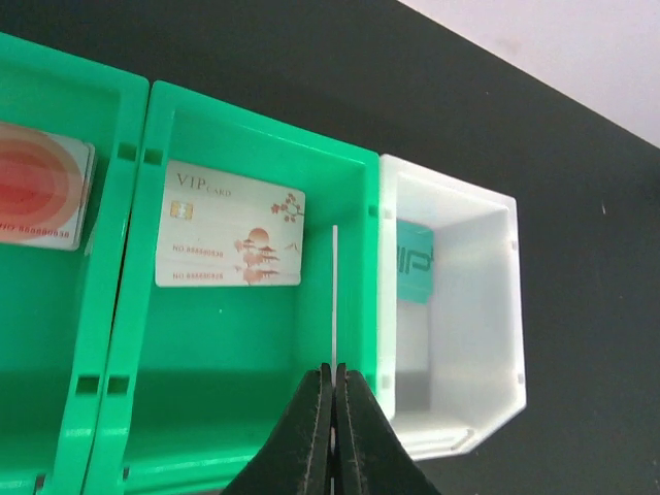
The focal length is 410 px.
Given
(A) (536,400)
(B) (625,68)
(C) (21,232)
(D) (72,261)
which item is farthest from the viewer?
(B) (625,68)

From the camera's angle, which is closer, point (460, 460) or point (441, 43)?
point (460, 460)

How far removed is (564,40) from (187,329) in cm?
48.0

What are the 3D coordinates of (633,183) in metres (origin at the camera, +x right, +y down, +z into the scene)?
(0.431, -0.097, 0.571)

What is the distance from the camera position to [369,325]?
0.677 feet

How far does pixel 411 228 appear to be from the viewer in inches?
12.50

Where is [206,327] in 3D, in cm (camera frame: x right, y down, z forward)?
(-7.3, 4.5, 23.6)

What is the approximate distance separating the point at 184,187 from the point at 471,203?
0.183m

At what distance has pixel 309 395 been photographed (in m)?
0.076

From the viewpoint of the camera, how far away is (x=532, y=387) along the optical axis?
38.5 centimetres

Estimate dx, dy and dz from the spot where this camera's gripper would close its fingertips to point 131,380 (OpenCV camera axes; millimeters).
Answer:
(-74, 14, 52)

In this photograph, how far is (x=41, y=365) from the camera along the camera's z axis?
19.4cm

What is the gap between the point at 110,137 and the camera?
7.83 inches

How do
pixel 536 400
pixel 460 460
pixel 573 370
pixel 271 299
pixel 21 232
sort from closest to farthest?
pixel 21 232 → pixel 271 299 → pixel 460 460 → pixel 536 400 → pixel 573 370

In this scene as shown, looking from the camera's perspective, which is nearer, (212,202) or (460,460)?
(212,202)

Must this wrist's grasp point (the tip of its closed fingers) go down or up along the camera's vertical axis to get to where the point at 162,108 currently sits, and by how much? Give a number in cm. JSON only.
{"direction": "up", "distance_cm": 9.3}

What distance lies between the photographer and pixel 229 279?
0.232m

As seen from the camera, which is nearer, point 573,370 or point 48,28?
point 48,28

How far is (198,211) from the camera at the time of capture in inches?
8.94

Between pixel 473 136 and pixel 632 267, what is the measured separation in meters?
0.316

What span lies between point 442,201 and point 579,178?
0.325 meters

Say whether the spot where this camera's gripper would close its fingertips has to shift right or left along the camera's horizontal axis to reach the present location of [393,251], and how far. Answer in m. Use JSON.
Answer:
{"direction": "right", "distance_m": 0.033}

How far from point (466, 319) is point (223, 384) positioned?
176mm

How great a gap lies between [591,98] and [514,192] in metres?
0.239

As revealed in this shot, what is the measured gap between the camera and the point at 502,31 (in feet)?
1.389

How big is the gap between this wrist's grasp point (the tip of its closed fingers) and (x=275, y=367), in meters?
0.168

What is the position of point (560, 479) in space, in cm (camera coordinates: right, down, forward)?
(22.0, 21.9, 38.4)
